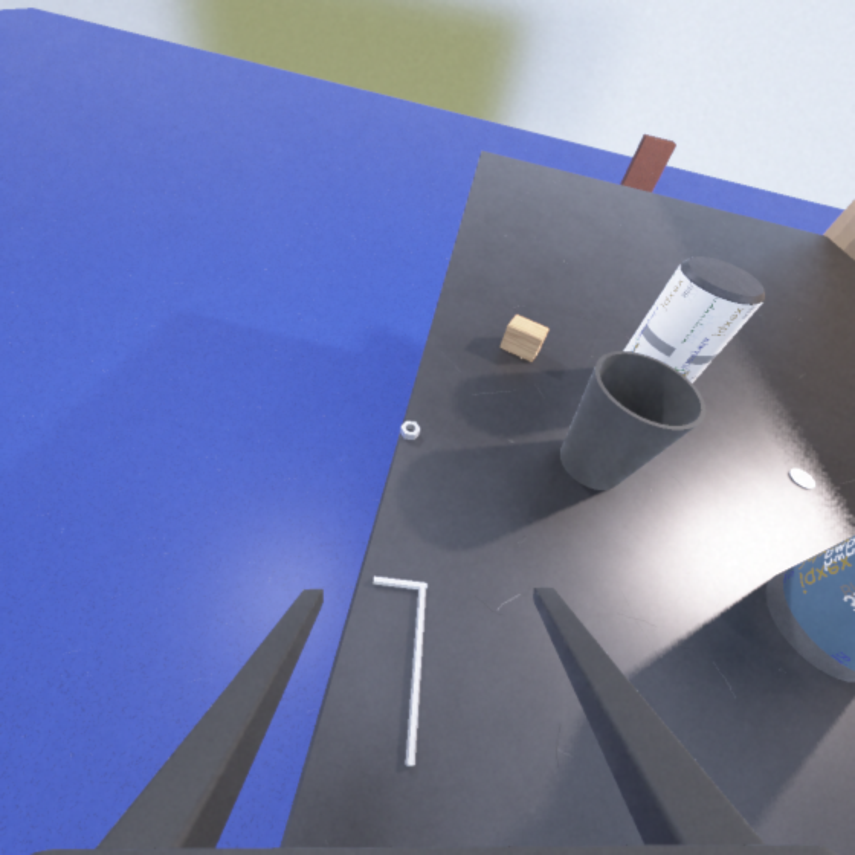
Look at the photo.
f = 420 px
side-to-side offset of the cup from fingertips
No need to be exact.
Right 12 cm.
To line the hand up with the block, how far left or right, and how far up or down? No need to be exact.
Right 9 cm, up 11 cm.
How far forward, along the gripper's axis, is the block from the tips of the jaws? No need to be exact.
27 cm.
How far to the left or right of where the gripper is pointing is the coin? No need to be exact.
Right 33 cm.
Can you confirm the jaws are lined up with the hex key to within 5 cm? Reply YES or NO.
NO.
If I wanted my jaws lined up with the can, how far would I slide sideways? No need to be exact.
Right 21 cm.
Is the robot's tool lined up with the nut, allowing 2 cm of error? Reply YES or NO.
NO.
